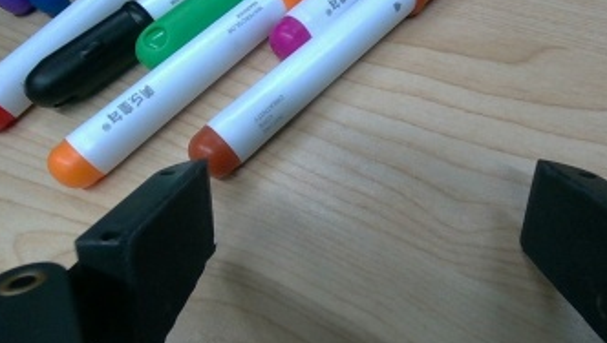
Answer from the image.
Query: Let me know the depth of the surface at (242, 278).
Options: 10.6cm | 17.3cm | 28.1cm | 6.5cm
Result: 10.6cm
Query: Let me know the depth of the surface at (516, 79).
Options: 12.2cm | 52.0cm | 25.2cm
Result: 12.2cm
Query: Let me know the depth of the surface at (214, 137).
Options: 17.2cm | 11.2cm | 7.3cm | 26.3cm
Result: 11.2cm
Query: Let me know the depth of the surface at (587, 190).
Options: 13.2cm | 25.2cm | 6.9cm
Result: 6.9cm
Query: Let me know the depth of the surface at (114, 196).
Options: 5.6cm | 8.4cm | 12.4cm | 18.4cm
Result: 12.4cm
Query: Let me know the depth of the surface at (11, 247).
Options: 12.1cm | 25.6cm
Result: 12.1cm
